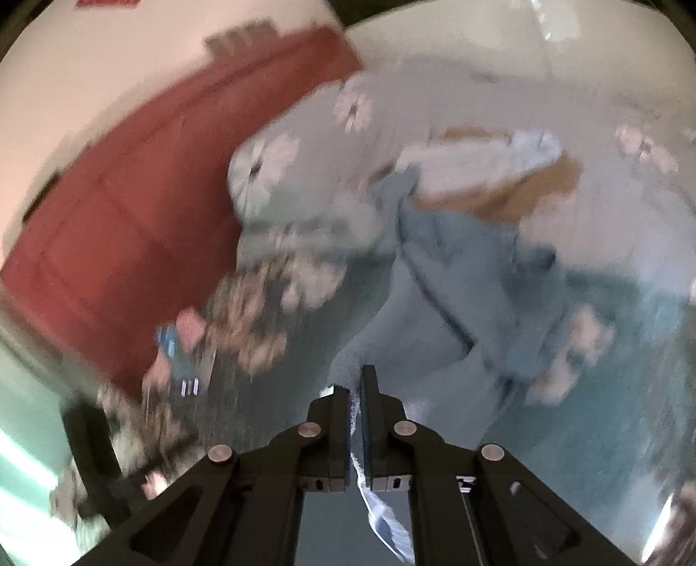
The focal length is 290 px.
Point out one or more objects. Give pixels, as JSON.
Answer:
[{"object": "blue garment", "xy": [471, 278]}, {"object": "bed", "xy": [638, 352]}]

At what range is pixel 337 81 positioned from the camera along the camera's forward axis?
103.5cm

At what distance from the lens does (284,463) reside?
2.37 inches

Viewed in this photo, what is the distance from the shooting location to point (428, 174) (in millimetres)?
573

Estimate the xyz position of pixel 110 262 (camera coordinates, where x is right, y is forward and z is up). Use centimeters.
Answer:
(-64.4, 56.4, 6.5)

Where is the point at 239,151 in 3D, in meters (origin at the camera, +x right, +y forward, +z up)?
(-0.306, 0.698, 0.376)

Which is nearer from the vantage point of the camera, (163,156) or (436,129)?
(163,156)

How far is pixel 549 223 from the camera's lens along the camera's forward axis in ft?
1.241

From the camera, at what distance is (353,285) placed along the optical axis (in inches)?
22.29

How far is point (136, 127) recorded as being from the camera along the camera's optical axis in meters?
0.562

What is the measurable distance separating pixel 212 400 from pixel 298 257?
0.410m

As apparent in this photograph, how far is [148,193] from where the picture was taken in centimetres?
62.4

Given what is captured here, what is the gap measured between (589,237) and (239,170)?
0.796 meters

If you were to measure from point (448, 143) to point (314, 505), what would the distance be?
30.77 inches

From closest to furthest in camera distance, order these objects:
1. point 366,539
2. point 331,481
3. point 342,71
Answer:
point 331,481, point 366,539, point 342,71

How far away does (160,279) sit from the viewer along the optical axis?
2.255ft

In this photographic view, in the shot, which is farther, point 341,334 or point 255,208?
point 255,208

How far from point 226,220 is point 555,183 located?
874mm
